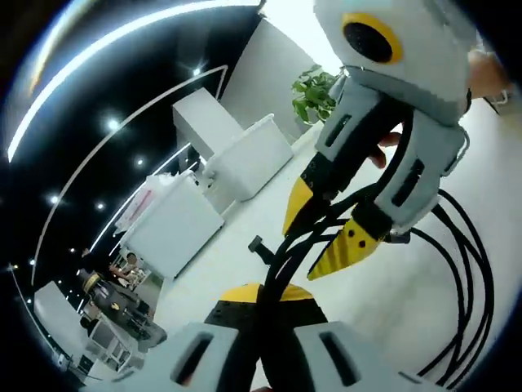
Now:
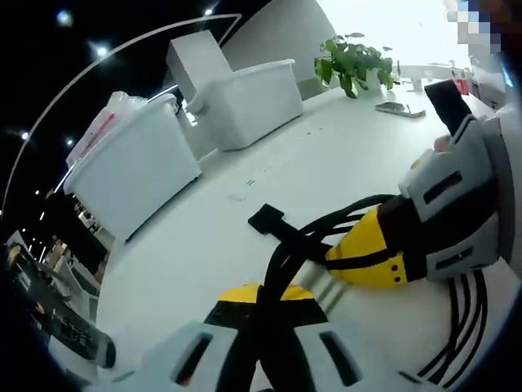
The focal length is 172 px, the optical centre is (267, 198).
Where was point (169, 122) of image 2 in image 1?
[192, 189]
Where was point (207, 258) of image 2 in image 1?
[227, 268]
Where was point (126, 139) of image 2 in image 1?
[165, 206]
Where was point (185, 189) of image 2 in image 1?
[215, 235]
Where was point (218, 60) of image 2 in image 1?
[220, 114]
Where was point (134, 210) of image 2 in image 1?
[178, 255]
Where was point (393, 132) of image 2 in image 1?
hidden
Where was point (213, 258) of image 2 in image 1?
[230, 267]
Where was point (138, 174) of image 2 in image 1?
[178, 229]
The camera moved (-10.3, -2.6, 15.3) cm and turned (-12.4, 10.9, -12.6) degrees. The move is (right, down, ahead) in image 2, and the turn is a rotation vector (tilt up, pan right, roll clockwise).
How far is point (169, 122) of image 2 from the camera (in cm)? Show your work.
Match in image 1: (192, 189)
Lens distortion: too large to triangulate
Estimated depth ≈ 37.9 cm
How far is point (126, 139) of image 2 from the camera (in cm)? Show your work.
Match in image 1: (165, 206)
Lens distortion: too large to triangulate
Estimated depth ≈ 31.1 cm
